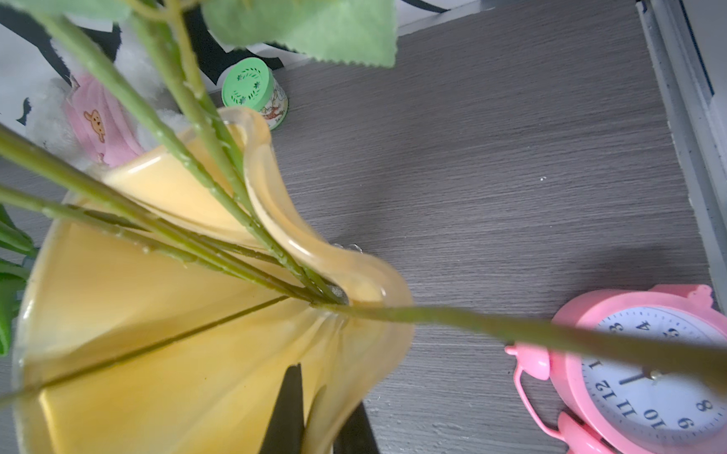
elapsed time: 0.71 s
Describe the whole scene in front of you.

You are looking down at a pale yellow, wavy-rimmed container with several green stems in or across it, on a grey wood-grain surface. A pink alarm clock lies face up at the lower right. Near the top left are a small round container with a green lid and something fluffy and white with pink fabric.

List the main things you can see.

I can see a yellow wavy-rimmed container, green stems, a leaf, a pink alarm clock, a green-lidded container and a fluffy white item with pink fabric.

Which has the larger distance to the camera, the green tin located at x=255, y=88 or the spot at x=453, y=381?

The green tin located at x=255, y=88

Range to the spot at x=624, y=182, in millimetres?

About 263 millimetres

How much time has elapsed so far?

0.71 seconds

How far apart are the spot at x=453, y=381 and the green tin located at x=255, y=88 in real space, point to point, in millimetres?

About 357 millimetres

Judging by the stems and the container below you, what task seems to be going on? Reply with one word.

Arranging

